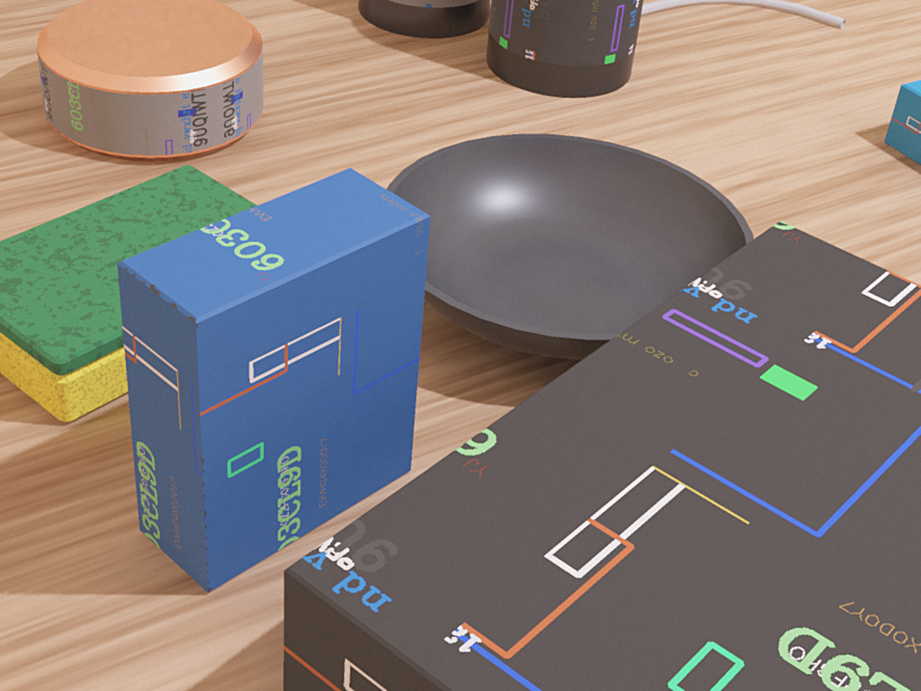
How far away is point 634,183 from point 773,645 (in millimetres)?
248

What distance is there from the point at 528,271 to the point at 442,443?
0.09 m

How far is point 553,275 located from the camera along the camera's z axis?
477 millimetres

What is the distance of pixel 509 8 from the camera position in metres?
0.58

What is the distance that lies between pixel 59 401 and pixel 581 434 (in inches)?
6.19

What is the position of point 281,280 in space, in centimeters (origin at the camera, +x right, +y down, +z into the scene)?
(-4.1, -1.5, 31.8)

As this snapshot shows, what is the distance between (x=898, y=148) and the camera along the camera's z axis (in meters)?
0.58

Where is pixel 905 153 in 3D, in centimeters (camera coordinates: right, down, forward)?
(18.4, -7.9, 57.4)

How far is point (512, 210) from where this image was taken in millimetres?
500

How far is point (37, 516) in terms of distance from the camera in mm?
373

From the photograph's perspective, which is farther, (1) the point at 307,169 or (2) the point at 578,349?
(1) the point at 307,169

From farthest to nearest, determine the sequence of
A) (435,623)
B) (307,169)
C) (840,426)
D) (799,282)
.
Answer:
(307,169), (799,282), (840,426), (435,623)

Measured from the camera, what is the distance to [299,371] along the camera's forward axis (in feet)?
1.11

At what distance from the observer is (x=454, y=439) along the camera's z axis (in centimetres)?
41.1

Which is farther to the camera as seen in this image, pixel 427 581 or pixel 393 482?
pixel 393 482

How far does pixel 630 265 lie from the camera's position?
0.48m

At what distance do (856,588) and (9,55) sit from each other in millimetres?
433
